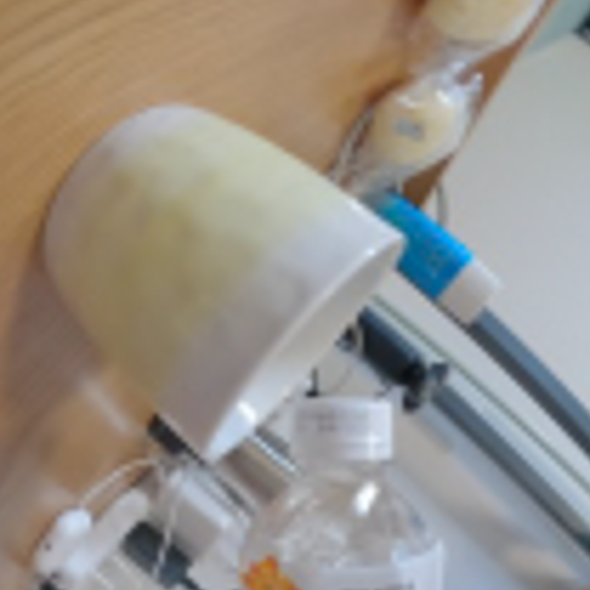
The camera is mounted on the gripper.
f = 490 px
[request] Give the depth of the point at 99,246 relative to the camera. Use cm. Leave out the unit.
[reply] 12.2
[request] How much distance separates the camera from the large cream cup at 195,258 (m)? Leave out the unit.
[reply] 0.113
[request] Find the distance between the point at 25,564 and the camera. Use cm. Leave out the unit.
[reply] 28.7
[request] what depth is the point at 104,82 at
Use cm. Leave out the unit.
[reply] 11.6
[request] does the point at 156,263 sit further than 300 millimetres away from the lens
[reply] No
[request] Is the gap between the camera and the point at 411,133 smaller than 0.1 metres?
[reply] No
